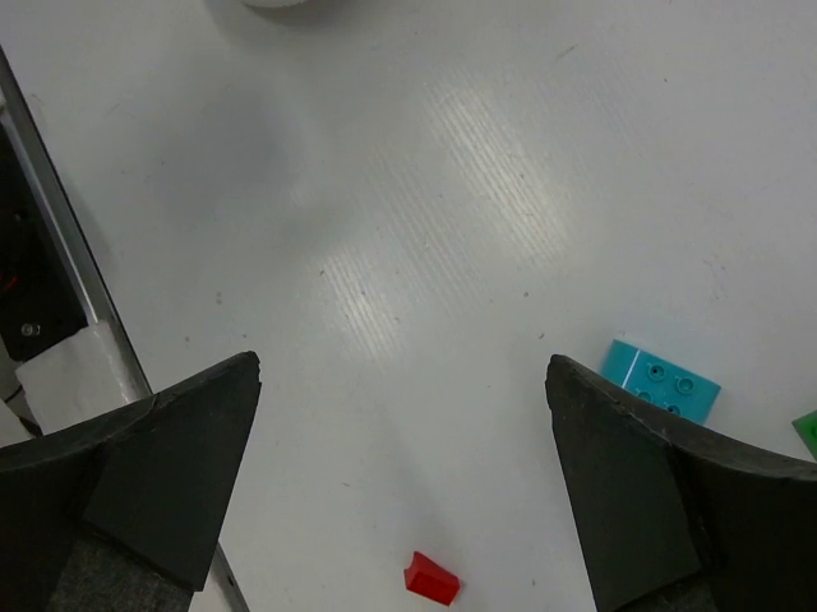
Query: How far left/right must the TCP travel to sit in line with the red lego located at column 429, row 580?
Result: 1.2 centimeters right
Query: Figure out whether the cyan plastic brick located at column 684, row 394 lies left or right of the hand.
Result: Right
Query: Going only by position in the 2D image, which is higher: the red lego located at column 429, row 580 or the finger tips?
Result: The finger tips
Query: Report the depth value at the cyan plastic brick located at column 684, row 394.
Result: 26.7 centimeters
